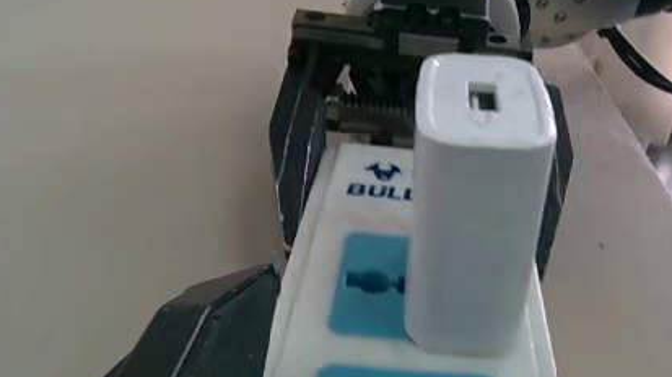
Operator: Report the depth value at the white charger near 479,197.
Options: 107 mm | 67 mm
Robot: 107 mm
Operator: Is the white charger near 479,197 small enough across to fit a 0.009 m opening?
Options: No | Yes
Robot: No
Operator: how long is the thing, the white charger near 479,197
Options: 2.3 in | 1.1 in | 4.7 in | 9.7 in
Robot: 2.3 in
